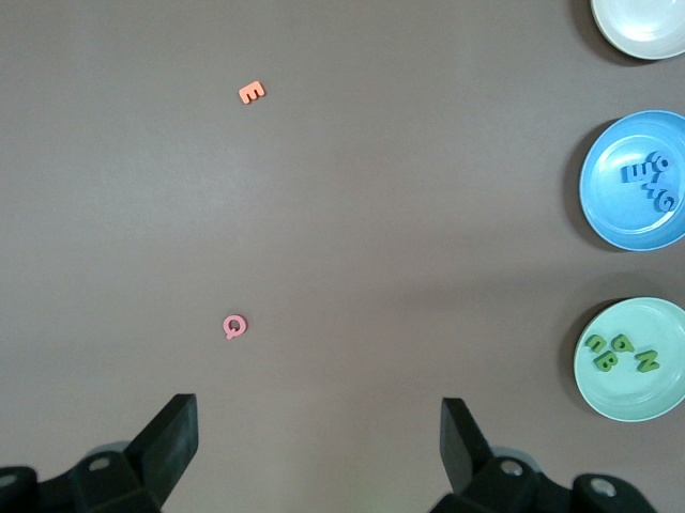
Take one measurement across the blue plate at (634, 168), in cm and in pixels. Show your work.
True size ≈ 19.1 cm
Edge pixels: (632, 114), (632, 249)
Size in the image = 249 − 114 = 135 px
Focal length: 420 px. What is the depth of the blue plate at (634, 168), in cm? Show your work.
Distance from the camera = focal length × true size ÷ size in the image = 420 × 19.1 ÷ 135 = 59.4 cm
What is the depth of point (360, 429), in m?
0.649
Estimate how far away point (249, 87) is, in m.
0.570
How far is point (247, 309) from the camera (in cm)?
61.6
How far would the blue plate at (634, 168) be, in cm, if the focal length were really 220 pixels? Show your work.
Distance from the camera = focal length × true size ÷ size in the image = 220 × 19.1 ÷ 135 = 31.1 cm
